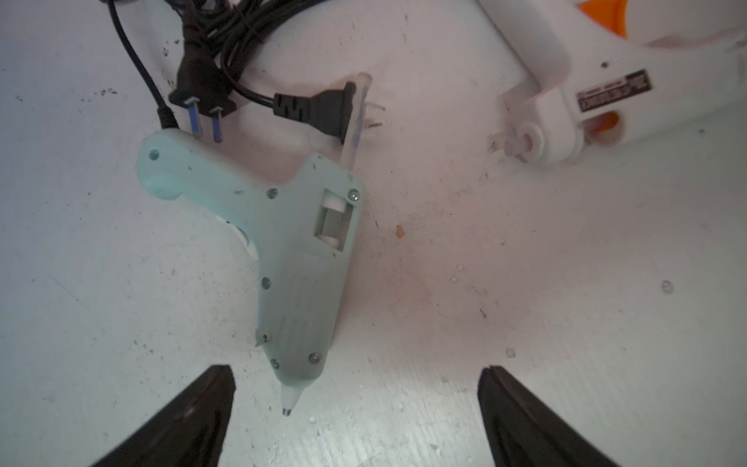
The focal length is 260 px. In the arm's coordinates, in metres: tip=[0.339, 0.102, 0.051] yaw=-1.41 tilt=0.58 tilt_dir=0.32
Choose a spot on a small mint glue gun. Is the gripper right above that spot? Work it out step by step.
Small mint glue gun: at (297, 219)
Where the gripper would land: (371, 345)
Error right in the picture ≈ -0.034 m
Error up in the picture ≈ 0.060 m
Picture right, in the arm's axes = (cos(yaw), sin(yaw)) = (cos(-1.41), sin(-1.41)) = (0.160, -0.987)
Picture up, in the arm's axes = (-sin(yaw), cos(yaw)) = (0.987, 0.160)
Move = error right × picture right + error up × picture up = -0.034 × (0.160, -0.987) + 0.060 × (0.987, 0.160) = (0.054, 0.043) m
Goal = tip + move = (0.339, 0.102) + (0.054, 0.043) = (0.393, 0.145) m
Distance to move = √(0.054² + 0.043²) = 0.069 m
Lined up (within 0.02 m)? 0.069 ≥ 0.02, so no
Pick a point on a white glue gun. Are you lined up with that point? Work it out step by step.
White glue gun: at (618, 90)
Where the gripper would land: (371, 345)
Error right in the picture ≈ 0.112 m
Error up in the picture ≈ 0.112 m
Picture right, in the arm's axes = (cos(yaw), sin(yaw)) = (cos(-1.41), sin(-1.41)) = (0.160, -0.987)
Picture up, in the arm's axes = (-sin(yaw), cos(yaw)) = (0.987, 0.160)
Move = error right × picture right + error up × picture up = 0.112 × (0.160, -0.987) + 0.112 × (0.987, 0.160) = (0.128, -0.093) m
Goal = tip + move = (0.339, 0.102) + (0.128, -0.093) = (0.467, 0.009) m
Distance to move = √(0.128² + (-0.093)²) = 0.158 m
Lined up (within 0.02 m)? 0.158 ≥ 0.02, so no
